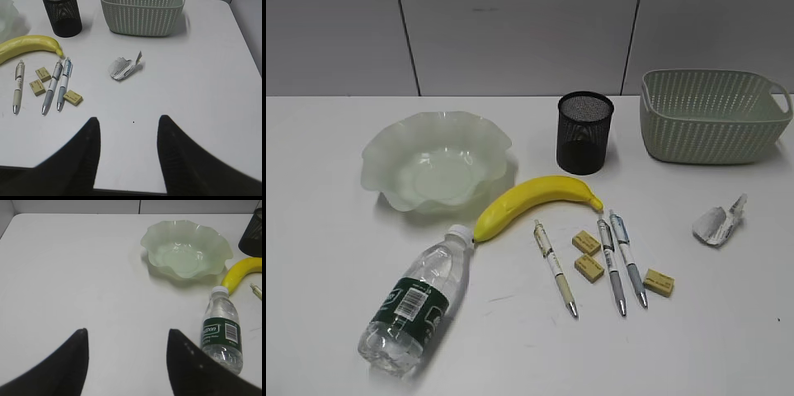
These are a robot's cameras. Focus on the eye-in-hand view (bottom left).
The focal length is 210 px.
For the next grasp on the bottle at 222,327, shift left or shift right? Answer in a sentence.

In the photo, the bottle at 222,327 is found to the right of the gripper.

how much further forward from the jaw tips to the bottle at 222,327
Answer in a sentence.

In the pointing direction, the distance still to close between the jaws and the bottle at 222,327 is 0.203 m.

